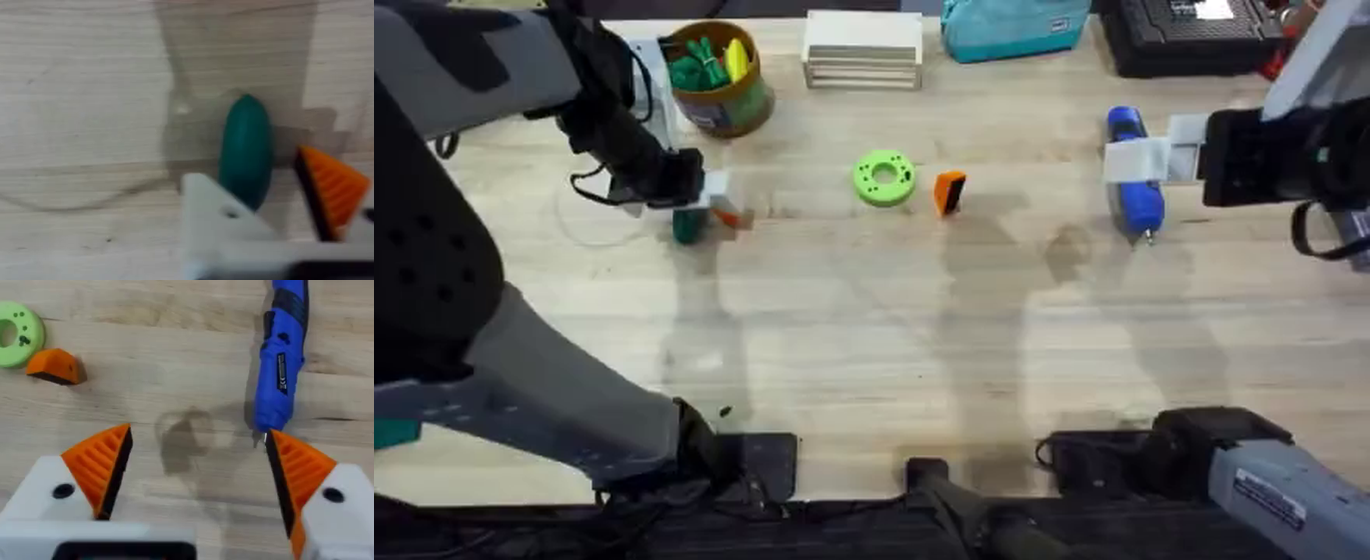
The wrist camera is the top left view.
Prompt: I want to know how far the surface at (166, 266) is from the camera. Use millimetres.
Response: ~253 millimetres

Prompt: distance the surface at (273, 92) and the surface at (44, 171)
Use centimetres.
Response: ~15.5 centimetres

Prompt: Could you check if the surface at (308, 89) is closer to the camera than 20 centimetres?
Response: yes

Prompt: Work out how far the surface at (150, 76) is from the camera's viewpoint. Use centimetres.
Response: ~16.1 centimetres

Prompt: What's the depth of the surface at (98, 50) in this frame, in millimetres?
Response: ~152 millimetres

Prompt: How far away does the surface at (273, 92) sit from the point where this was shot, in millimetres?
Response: ~170 millimetres

